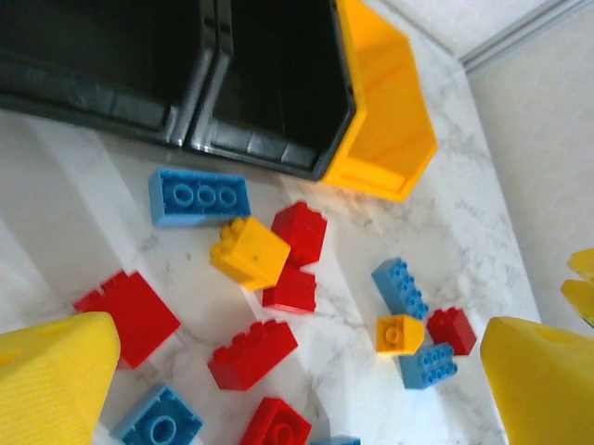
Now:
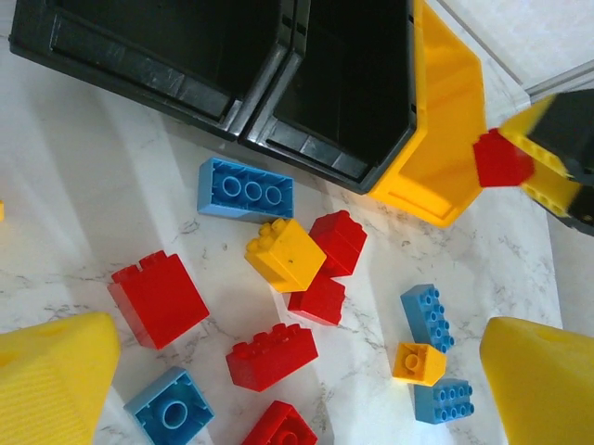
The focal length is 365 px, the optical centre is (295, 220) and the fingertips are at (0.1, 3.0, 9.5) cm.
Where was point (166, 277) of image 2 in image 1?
[130, 296]
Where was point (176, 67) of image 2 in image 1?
[104, 83]
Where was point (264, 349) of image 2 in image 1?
[245, 350]
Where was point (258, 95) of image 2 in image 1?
[194, 100]
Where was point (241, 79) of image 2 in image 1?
[174, 86]
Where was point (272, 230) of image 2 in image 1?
[232, 231]
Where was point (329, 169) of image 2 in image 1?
[279, 162]
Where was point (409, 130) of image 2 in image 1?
[349, 113]
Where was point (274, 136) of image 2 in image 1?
[218, 138]
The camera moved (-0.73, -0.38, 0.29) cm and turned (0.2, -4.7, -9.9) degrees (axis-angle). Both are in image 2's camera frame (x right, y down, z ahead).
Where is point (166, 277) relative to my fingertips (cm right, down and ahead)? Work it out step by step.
Match in image 1: (130, 296)
Lens distortion: small
Without the rotation = (130, 296) rotated by (-0.2, 4.7, 9.9) degrees = (154, 269)
Parallax in x = 154 − 166 = -12 px
Pixels from centre = 154 − 295 = -141 px
Depth = (focal length × move right − pixels from centre × move ahead) / parallax = (365 × (-0.73) − (-141) × 0.29) / (-12) = (-266.45 − (-40.89)) / (-12) = -225.56 / (-12) = 18.8 cm
Right of the camera = (x − centre x) × depth / focal length = (166 − 295) × 18.8 / 365 = -6.6 cm
Down from the camera = (y − centre y) × depth / focal length = (277 − 220) × 18.8 / 365 = 2.9 cm
Offset = (right, down, depth) − fingertips = (-6.6, 2.9, 18.8) − (0.1, 3.0, 9.5) = (-6.7, -0.1, 9.3) cm
Would the fingertips close on that exact spot? no
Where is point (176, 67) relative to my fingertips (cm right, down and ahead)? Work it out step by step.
Match in image 1: (104, 83)
Lens distortion: small, but the shift is too small to rely on once the turn is undone
Estimated depth ≈ 19.8 cm
Right of the camera = (x − centre x) × depth / focal length = (176 − 295) × 19.8 / 365 = -6.5 cm
Down from the camera = (y − centre y) × depth / focal length = (67 − 220) × 19.8 / 365 = -8.3 cm
Offset = (right, down, depth) − fingertips = (-6.5, -8.3, 19.8) − (0.1, 3.0, 9.5) = (-6.6, -11.3, 10.3) cm
Would the fingertips close on that exact spot? no
